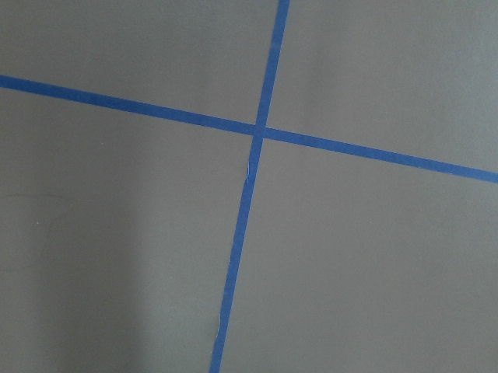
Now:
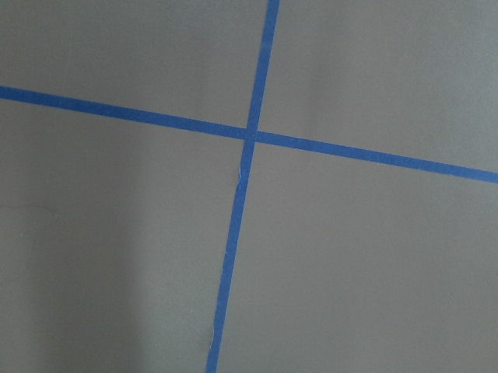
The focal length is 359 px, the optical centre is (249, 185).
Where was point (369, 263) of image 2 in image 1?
[370, 257]
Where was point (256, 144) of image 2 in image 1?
[264, 140]
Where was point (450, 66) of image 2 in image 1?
[451, 69]
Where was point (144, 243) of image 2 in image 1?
[154, 233]
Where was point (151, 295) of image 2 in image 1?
[160, 284]
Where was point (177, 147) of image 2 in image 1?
[189, 141]
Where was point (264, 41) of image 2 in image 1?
[273, 42]
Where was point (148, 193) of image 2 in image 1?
[159, 185]
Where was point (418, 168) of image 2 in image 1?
[419, 166]
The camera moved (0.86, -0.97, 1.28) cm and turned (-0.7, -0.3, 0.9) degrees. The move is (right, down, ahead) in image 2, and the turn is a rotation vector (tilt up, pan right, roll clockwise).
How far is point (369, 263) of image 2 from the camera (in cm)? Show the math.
Same point in image 1: (370, 257)
Lens distortion: small
Without the rotation = (370, 257) rotated by (0.7, 0.3, -0.9) degrees = (373, 251)
Shift in y = 251 - 263 = -12 px
Pixels from centre = 251 - 185 = 66 px
Depth = (focal length * move down - pixels from centre * move ahead) / shift = (359 * (-0.97) - 66 * 1.28) / (-12) = (-348.23 - 84.48) / (-12) = -432.71 / (-12) = 36.1 cm
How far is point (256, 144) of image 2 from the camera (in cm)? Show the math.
Same point in image 1: (264, 140)
Lens distortion: small
Without the rotation = (264, 140) rotated by (0.7, 0.3, -0.9) degrees = (265, 135)
Shift in x = 265 - 256 = 9 px, too small to triangulate
Depth ~ 32.4 cm
